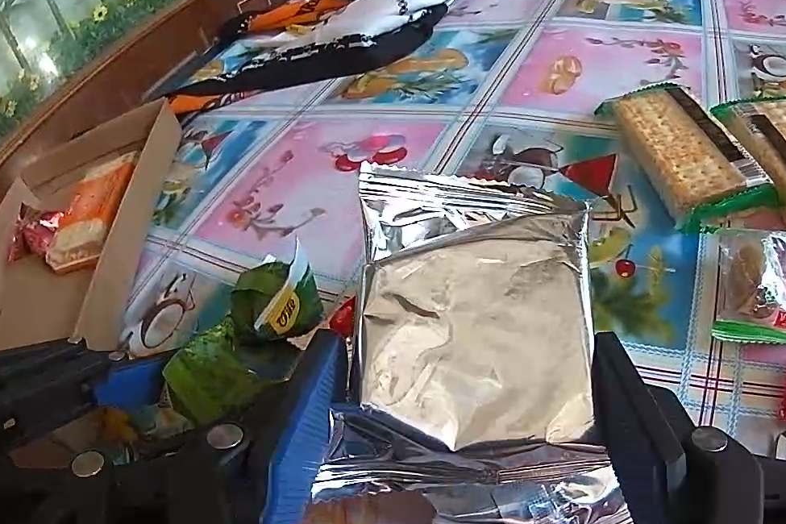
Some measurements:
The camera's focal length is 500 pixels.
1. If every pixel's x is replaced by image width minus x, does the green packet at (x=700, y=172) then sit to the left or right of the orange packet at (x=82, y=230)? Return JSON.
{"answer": "left"}
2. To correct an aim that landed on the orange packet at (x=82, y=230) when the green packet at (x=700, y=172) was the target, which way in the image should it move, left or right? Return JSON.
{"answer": "right"}
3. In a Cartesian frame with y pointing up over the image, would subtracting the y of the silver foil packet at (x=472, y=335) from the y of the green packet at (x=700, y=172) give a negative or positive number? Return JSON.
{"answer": "positive"}
